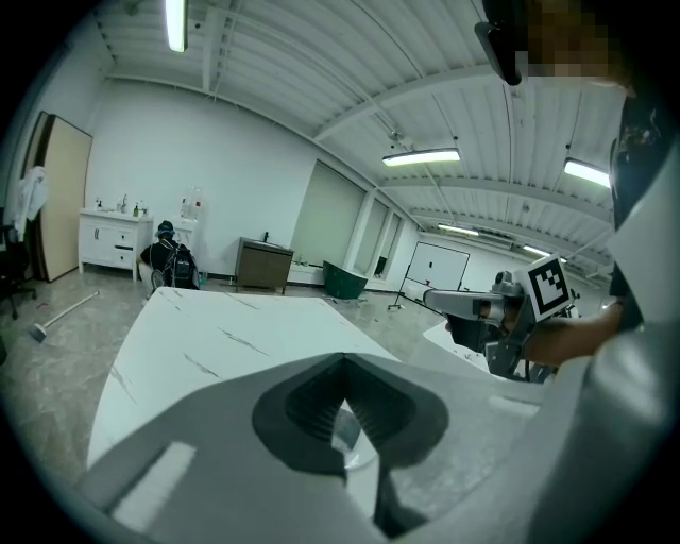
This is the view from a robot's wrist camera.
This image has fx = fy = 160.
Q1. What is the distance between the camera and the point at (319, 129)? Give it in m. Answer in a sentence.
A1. Its depth is about 2.23 m.

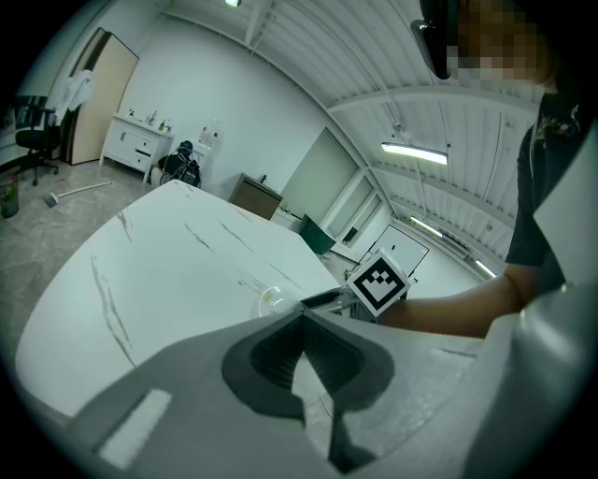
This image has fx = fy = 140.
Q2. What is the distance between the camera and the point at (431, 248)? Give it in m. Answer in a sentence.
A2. Its depth is about 3.70 m.

